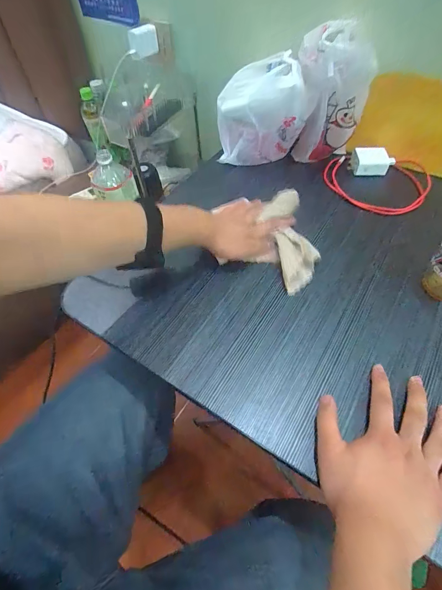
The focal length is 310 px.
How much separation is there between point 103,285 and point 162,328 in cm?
12.2

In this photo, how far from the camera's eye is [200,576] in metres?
0.378

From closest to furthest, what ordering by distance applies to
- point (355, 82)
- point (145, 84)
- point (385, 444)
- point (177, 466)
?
point (385, 444) → point (355, 82) → point (145, 84) → point (177, 466)

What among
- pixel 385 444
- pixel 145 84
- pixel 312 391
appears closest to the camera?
pixel 385 444

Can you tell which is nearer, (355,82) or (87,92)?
(355,82)

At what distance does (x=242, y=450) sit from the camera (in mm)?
919

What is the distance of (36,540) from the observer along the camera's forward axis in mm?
341

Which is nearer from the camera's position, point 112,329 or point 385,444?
point 385,444

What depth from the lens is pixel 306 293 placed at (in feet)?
1.481

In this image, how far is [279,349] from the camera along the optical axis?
0.412 m

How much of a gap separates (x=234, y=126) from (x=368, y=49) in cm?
22.7

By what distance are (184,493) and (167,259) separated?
0.738 meters

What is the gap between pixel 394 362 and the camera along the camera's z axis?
0.394 m

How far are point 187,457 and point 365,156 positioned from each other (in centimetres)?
91.1

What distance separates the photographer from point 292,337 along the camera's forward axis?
1.375 ft

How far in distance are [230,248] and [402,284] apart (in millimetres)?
253

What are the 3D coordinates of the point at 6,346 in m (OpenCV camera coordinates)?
(-0.638, 0.154, 0.930)

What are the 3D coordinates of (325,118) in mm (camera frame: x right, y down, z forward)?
(186, -312, 555)

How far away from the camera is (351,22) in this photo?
47.6 cm

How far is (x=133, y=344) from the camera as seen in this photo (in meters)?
0.413

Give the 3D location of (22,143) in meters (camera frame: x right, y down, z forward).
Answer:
(-0.588, -0.449, 0.931)

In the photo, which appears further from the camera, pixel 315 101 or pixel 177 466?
pixel 177 466

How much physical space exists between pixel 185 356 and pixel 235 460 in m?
0.649
